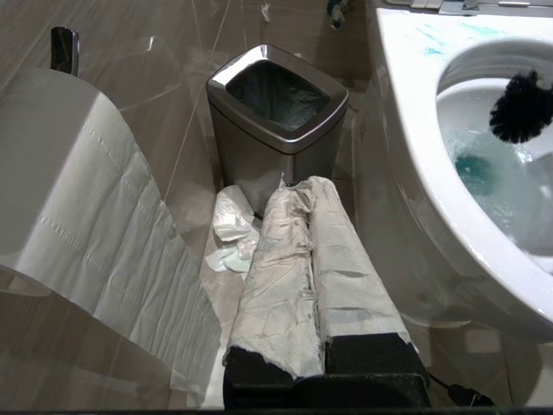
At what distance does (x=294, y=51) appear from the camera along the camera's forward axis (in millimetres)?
1084

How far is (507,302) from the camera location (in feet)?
1.174

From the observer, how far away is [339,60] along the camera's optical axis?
1091mm

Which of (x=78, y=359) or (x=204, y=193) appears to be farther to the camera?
(x=204, y=193)

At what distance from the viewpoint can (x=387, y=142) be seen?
0.487m

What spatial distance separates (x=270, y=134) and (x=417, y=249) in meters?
0.286

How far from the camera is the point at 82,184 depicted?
0.182 m

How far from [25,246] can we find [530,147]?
27.89 inches

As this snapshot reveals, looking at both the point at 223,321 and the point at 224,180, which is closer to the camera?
the point at 223,321

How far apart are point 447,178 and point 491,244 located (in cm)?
8.4

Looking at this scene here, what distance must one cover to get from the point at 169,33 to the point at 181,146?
0.569ft

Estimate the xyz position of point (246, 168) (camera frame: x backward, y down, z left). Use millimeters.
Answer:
(-750, -78, 59)

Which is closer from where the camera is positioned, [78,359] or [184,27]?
[78,359]

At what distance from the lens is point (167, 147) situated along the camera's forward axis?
0.551 metres

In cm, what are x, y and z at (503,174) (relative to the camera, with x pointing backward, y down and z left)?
(-64.4, -5.5, -38.5)

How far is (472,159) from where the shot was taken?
66.9 cm

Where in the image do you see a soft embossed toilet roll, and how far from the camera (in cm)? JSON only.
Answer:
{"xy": [30, 191], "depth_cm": 15.9}

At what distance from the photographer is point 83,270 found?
19.1cm
